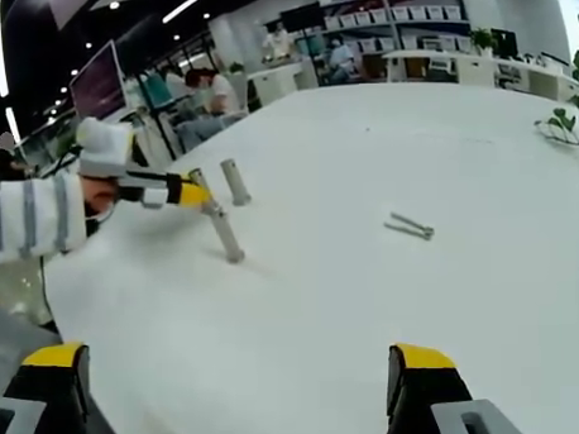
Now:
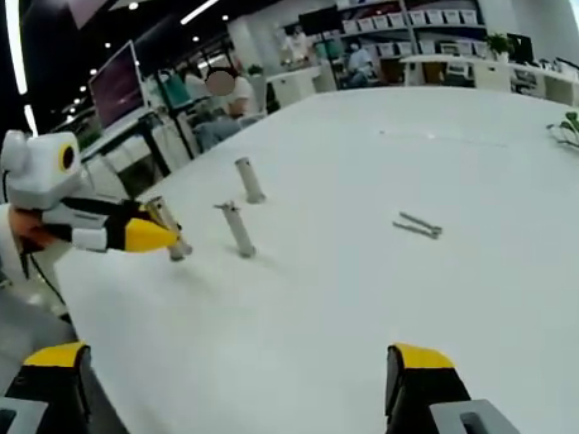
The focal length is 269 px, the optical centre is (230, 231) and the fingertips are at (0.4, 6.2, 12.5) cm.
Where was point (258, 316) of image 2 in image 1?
[250, 323]
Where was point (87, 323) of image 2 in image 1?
[75, 328]
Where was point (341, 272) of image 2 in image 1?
[333, 276]
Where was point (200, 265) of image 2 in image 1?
[187, 270]
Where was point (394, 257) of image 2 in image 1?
[386, 259]
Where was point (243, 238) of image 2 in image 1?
[231, 243]
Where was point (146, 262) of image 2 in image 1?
[133, 268]
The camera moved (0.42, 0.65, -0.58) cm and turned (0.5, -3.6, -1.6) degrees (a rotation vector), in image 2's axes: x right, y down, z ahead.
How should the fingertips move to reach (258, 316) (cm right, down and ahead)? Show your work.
In image 1: (250, 323)
Lens distortion: small
With the camera's turn undone = (250, 323) rotated by (-0.5, 3.6, 1.6) degrees = (265, 327)
Parallax in y = 327 - 316 = 11 px
Pixels from centre = 327 - 231 = 96 px
Depth = (focal length * move down - pixels from centre * move ahead) / parallax = (269 * 0.65 - 96 * (-0.58)) / 11 = (174.85 - (-55.68)) / 11 = 230.53 / 11 = 21.0 cm
Right of the camera: about 2.3 cm
Down from the camera: about 7.0 cm
Offset = (right, down, depth) - fingertips = (2.3, 7.0, 21.0) - (0.4, 6.2, 12.5) = (1.9, 0.8, 8.5) cm
Between the fingers? no
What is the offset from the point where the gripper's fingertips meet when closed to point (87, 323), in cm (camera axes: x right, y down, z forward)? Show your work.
In image 1: (75, 328)
Lens distortion: too large to triangulate
Estimated depth: about 28.5 cm
Right of the camera: about -17.7 cm
Down from the camera: about 11.4 cm
Offset = (right, down, depth) - fingertips = (-17.7, 11.4, 28.5) - (0.4, 6.2, 12.5) = (-18.1, 5.2, 16.0) cm
Between the fingers? no
